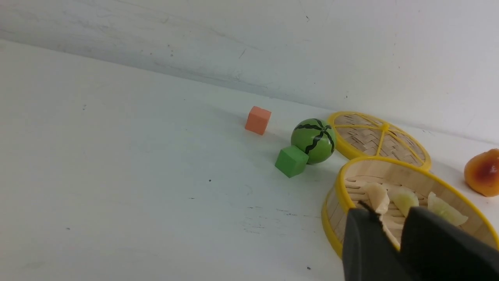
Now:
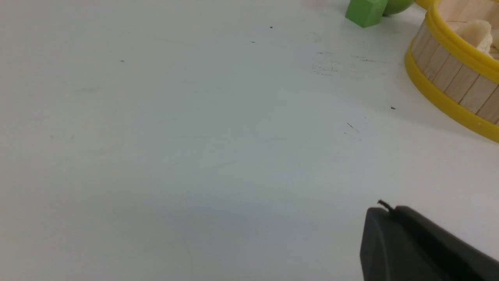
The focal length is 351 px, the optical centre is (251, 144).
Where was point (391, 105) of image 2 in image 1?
[307, 264]
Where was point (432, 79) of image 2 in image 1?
[340, 239]
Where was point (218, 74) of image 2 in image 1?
[157, 238]
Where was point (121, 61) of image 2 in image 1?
[68, 228]
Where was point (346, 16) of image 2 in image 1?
[275, 166]
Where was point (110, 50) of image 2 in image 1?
[58, 216]
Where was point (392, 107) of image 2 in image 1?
[308, 267]
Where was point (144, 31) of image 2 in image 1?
[93, 191]
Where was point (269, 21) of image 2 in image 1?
[209, 173]
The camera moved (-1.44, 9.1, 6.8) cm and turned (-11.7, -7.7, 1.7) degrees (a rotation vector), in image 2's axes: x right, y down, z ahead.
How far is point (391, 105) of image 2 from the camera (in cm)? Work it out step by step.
Match in image 1: (307, 264)
Lens distortion: small
Without the rotation = (307, 264) rotated by (11.7, 7.7, -1.7) degrees = (355, 188)
Shift in y = 188 - 105 = 83 px
Pixels from centre = 188 - 144 = 44 px
Depth = (focal length × move down - pixels from centre × move ahead) / shift = (351 × 9.1 - 44 × 6.8) / 83 = (3194.1 - 299.2) / 83 = 2894.9 / 83 = 34.9 cm
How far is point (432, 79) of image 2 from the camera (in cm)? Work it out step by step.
Match in image 1: (340, 239)
Lens distortion: small
Without the rotation = (340, 239) rotated by (11.7, 7.7, -1.7) degrees = (390, 164)
Shift in y = 164 - 79 = 85 px
Pixels from centre = 164 - 144 = 20 px
Depth = (focal length × move down - pixels from centre × move ahead) / shift = (351 × 9.1 - 20 × 6.8) / 85 = (3194.1 - 136) / 85 = 3058.1 / 85 = 36.0 cm
